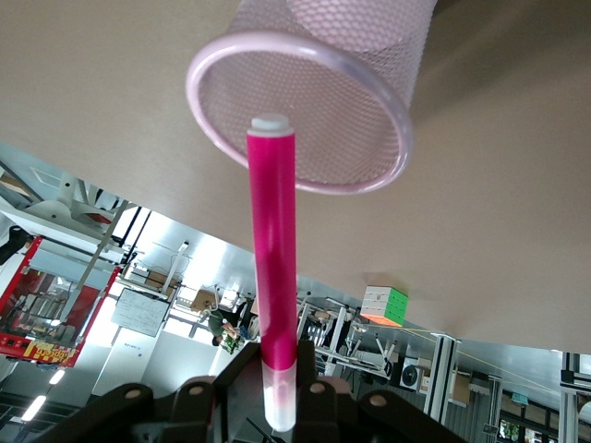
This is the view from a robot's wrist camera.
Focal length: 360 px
the pink marker at [274, 268] camera range: 125 millimetres.
viewer distance to the pink cup at [369, 170]: 160 millimetres.
the spot at pixel [439, 384] depth from viewpoint: 1000 millimetres.
direct distance the spot at pixel [439, 384]–the pink cup at [369, 170]: 1030 millimetres.
nearest to cam (the spot at pixel [247, 87]|the spot at pixel [46, 34]): The spot at pixel [247, 87].
the spot at pixel [196, 31] z distance from camera: 227 millimetres.
